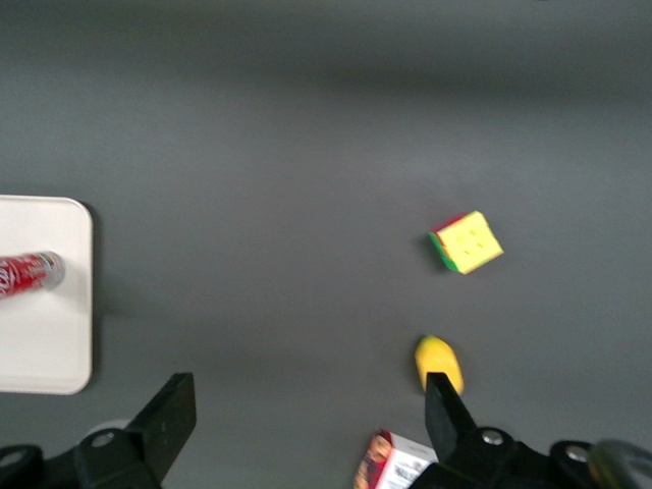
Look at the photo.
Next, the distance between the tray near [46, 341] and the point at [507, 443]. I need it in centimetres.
approximately 62.9 centimetres
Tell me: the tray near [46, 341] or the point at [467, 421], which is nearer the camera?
the point at [467, 421]
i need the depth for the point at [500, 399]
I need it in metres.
approximately 0.542 metres
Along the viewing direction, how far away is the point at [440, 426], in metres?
approximately 0.116 metres
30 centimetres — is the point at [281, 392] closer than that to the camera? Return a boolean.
false
